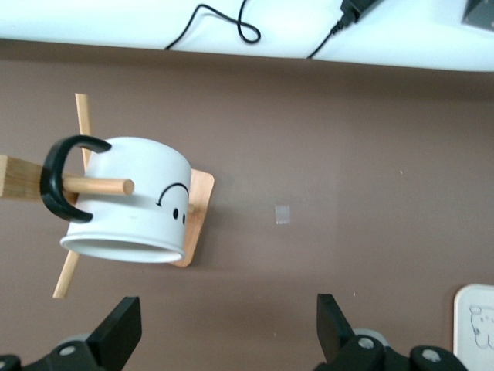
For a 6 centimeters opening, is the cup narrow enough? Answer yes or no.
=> No.
